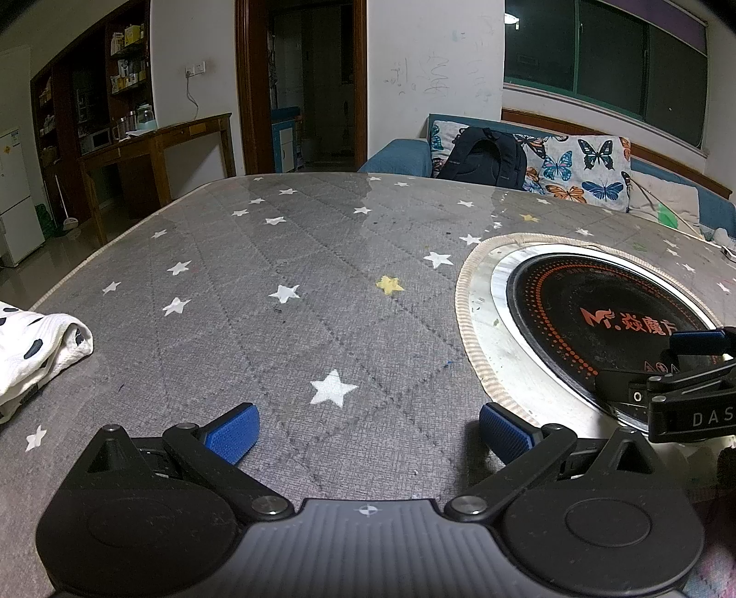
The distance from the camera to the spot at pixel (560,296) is 24.8 centimetres.
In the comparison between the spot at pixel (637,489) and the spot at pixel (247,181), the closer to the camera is the spot at pixel (637,489).
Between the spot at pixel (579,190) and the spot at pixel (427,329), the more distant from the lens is the spot at pixel (579,190).
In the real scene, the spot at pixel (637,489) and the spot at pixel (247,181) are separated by 59.9 centimetres, point to point.
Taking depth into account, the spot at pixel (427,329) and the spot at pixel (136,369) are 18.6 centimetres apart.
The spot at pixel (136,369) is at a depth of 17.6 centimetres.
